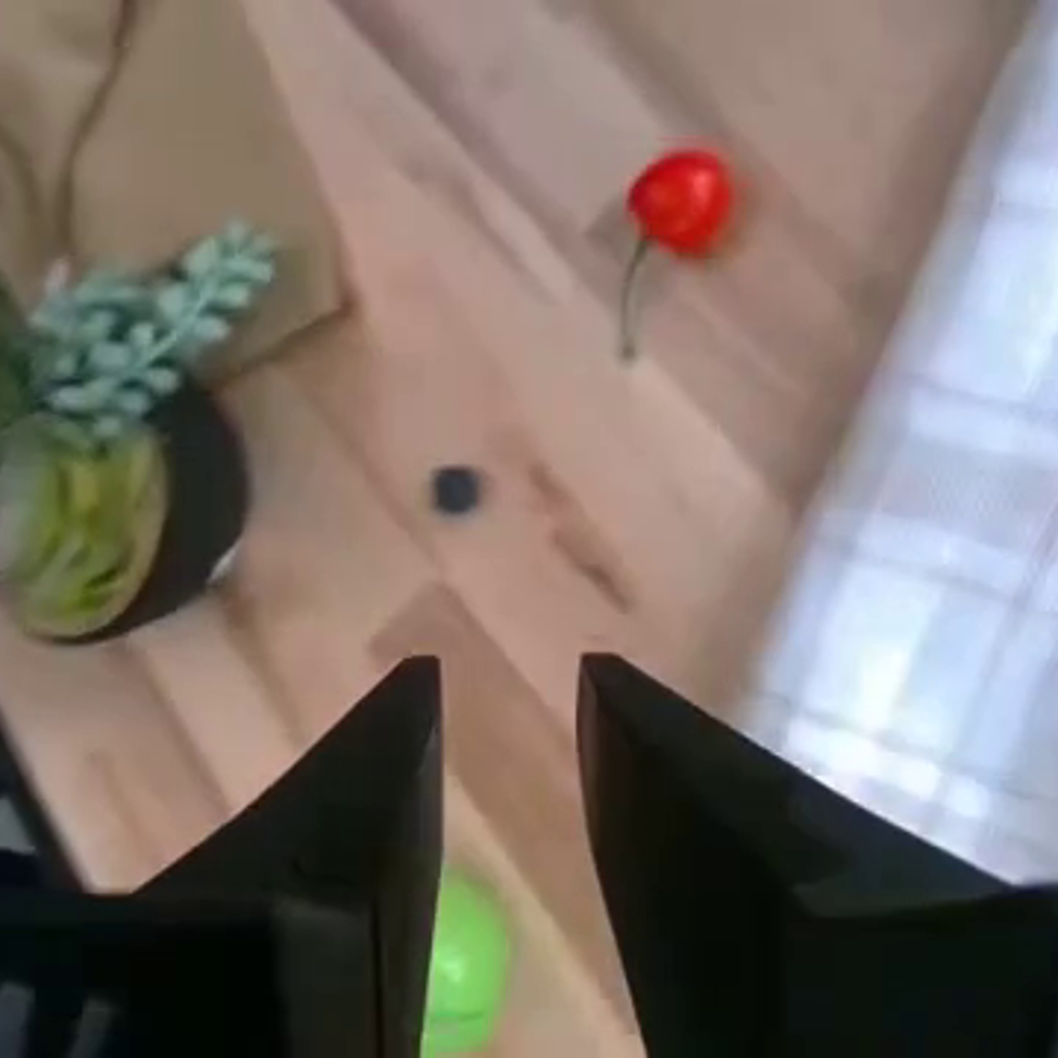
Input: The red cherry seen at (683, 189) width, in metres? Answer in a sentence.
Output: The width across the red cherry seen at (683, 189) works out to 0.024 metres.
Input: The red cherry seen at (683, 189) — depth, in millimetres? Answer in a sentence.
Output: The red cherry seen at (683, 189) sits 237 millimetres from the camera.
